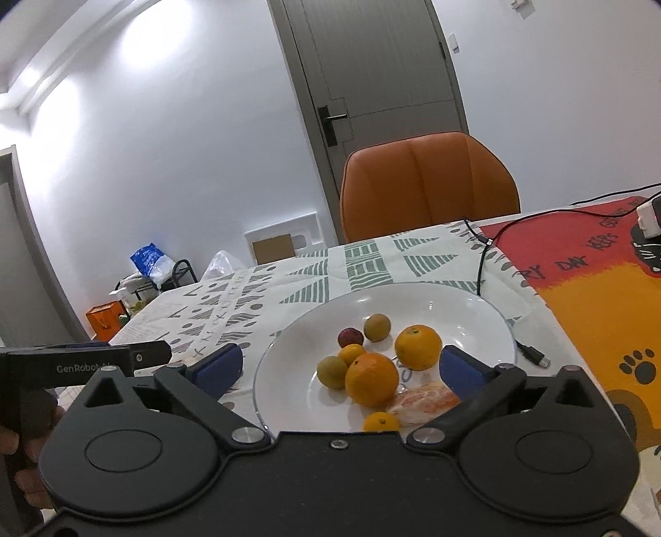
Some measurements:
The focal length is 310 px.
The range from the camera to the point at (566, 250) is 0.35 meters.
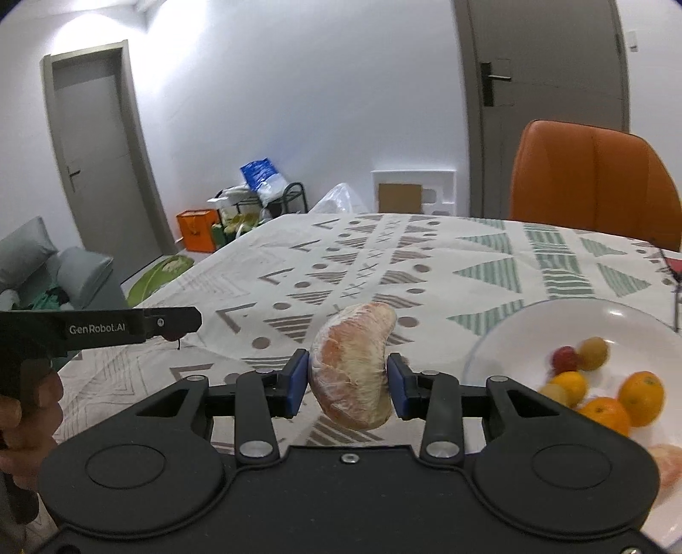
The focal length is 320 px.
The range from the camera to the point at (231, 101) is 1.79 meters.
